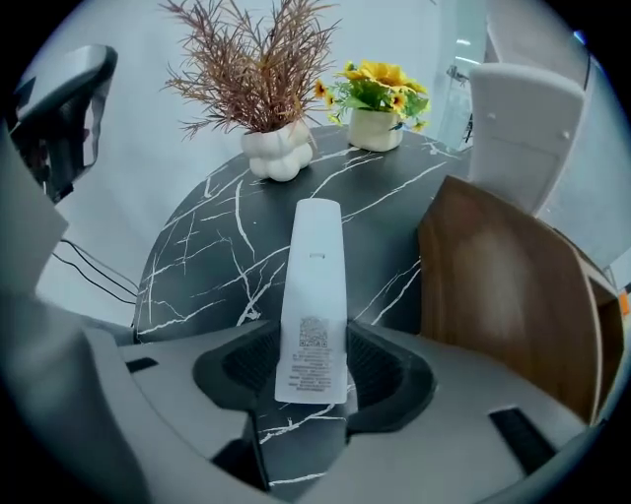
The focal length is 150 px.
What is the depth value of the white remote control at (316, 285) in inches? Digits only.

4

Work out how far the spot at (250, 223) is from the camera's viewpoint. Answer in inches. Digits only.

8

Checking: how far is the spot at (293, 170) from my camera right now in inches? Digits only.

8

